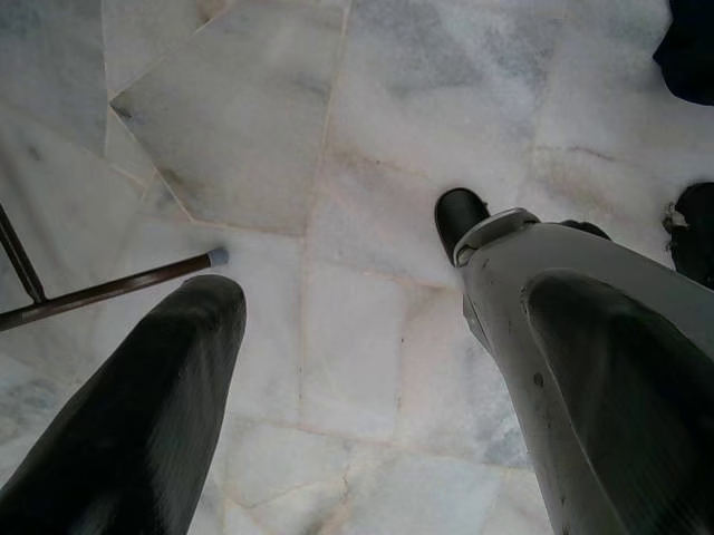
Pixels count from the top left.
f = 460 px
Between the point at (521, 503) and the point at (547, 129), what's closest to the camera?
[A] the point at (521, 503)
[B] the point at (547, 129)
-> B
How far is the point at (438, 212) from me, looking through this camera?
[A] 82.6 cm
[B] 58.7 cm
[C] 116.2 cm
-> B
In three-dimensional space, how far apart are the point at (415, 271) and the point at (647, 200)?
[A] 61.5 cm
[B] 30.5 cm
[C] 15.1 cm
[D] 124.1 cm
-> B
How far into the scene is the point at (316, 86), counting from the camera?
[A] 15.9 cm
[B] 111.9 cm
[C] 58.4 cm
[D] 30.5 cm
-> C
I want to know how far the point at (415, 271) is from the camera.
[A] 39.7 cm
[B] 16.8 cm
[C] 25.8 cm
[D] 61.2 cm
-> D
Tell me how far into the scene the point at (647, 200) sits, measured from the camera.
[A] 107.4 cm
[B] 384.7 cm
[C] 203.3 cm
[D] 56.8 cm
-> D
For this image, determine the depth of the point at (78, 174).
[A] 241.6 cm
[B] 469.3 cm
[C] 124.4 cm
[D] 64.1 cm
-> D
